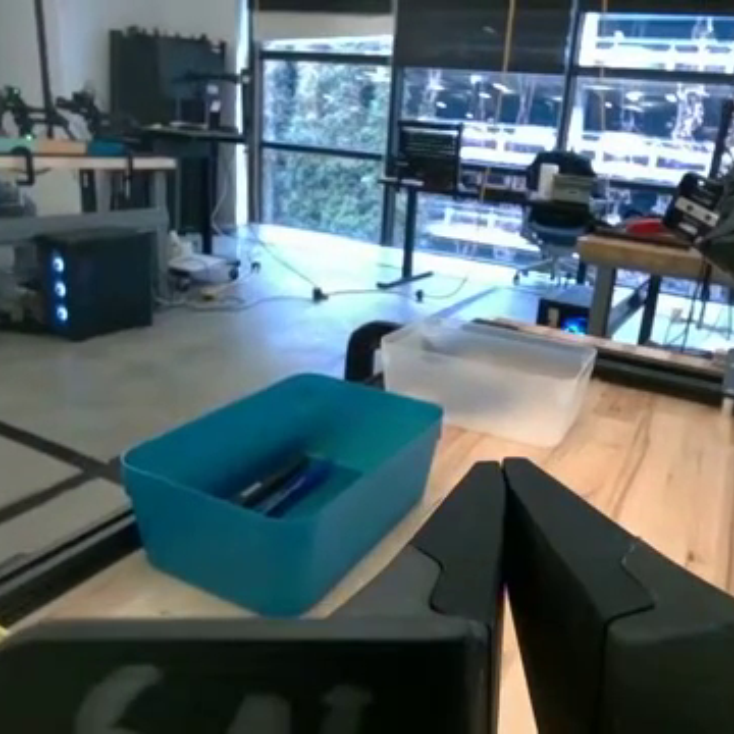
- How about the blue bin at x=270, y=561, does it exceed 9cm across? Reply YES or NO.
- YES
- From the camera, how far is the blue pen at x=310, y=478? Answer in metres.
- 0.481m
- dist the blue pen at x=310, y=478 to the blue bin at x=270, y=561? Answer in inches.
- 6.5in
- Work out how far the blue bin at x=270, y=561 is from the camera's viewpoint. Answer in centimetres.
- 31.8cm
